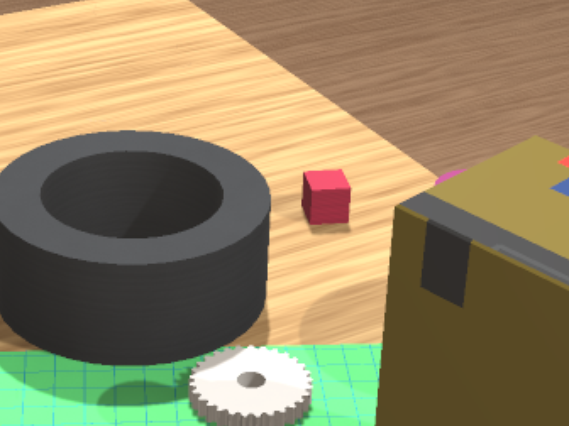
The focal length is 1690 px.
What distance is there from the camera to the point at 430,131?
2646mm

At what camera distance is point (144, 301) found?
0.671m

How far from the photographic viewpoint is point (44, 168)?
727 mm

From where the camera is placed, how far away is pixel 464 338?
1.484 ft

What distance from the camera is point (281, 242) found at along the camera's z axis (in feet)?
2.553

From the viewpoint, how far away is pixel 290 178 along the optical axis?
2.732 ft

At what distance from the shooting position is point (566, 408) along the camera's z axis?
0.435 m

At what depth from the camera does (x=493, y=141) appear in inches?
103.39
